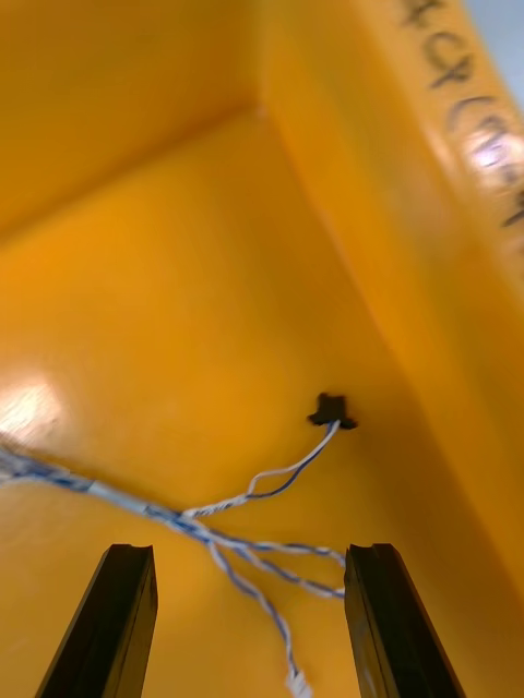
Distance of pixel 292,2 from the lens in cm? Round it. Answer in JSON.
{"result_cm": 9}
What distance separates pixel 206,93 from the camera in cm? Round it. Answer in JSON.
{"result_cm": 12}
Pixel 59,276: less than 10 centimeters from camera? Answer in JSON.
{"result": false}
Depth to pixel 242,393, please. In cm, please. Round it. Answer in JSON.
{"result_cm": 14}
Could you estimate how far pixel 217,541 is from the camera in cm? Round it. Answer in JSON.
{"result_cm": 14}
does pixel 344,128 exceed 5 centimeters in distance from the camera
Answer in JSON.
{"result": true}
What's the z-distance of pixel 288,255 from the camera in cm? Round it. Answer in JSON.
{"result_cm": 14}
how far away is pixel 206,93 from pixel 59,276
In cm, please. Round it. Answer in JSON.
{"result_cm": 7}
